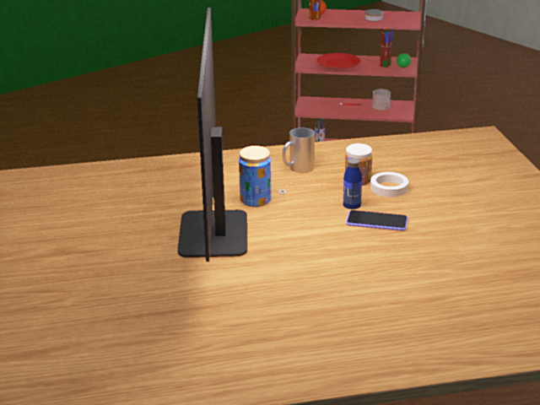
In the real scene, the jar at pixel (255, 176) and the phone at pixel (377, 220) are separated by 0.33 m, point to point.
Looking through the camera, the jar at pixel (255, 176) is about 2.33 m away.
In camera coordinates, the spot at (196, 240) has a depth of 2.21 m.
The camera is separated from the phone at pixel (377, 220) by 2.29 m.
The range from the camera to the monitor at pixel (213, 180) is 2.16 m.
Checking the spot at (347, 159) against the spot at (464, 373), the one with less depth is the spot at (464, 373).
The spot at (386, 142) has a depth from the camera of 2.73 m.
